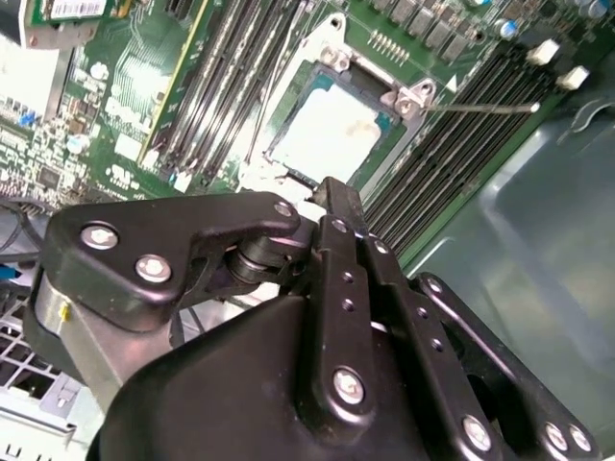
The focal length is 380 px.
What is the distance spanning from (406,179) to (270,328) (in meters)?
0.16

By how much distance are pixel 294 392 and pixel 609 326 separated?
0.12 m

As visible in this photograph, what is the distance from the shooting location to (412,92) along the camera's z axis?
7.67 inches

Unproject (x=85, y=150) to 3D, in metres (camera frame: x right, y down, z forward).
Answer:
(-0.129, -0.046, 0.220)

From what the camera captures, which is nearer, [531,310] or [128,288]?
[128,288]

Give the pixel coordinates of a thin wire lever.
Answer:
(480, 108)

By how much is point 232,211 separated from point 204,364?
0.156 ft

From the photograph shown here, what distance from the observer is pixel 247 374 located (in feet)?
0.21

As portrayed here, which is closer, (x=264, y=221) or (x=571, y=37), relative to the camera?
(x=264, y=221)

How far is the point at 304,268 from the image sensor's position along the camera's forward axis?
0.11 metres

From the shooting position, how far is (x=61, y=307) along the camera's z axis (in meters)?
0.07

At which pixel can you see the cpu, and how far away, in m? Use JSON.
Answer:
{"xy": [334, 130], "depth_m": 0.199}

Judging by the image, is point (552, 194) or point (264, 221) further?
point (552, 194)

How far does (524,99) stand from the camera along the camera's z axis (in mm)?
192

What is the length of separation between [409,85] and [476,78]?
0.03m

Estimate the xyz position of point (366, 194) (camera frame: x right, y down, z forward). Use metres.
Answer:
(0.036, -0.020, 0.225)

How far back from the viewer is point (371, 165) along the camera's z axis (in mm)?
216

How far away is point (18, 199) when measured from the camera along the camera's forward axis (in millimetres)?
234

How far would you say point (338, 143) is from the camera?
0.20m
